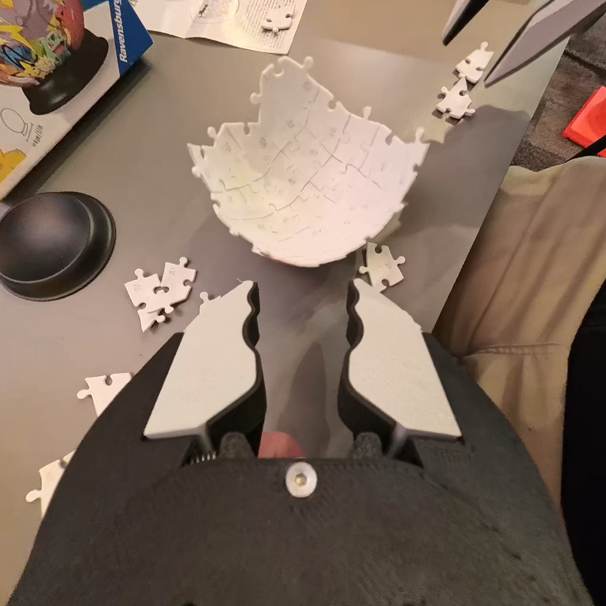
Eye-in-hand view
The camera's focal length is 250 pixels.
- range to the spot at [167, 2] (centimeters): 26.0
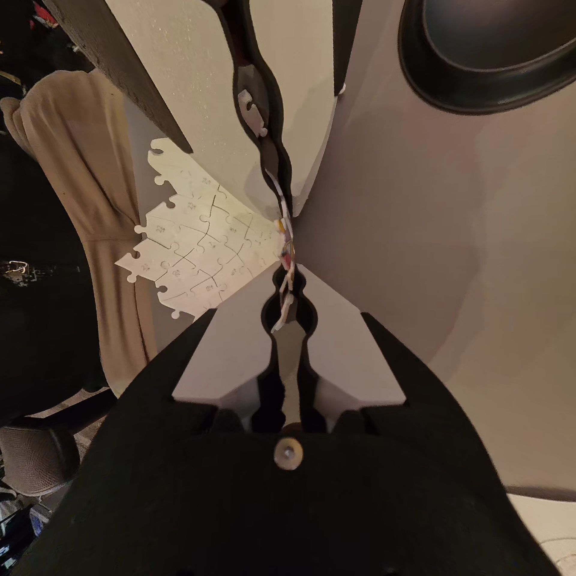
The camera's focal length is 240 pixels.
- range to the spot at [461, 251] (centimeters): 12.6
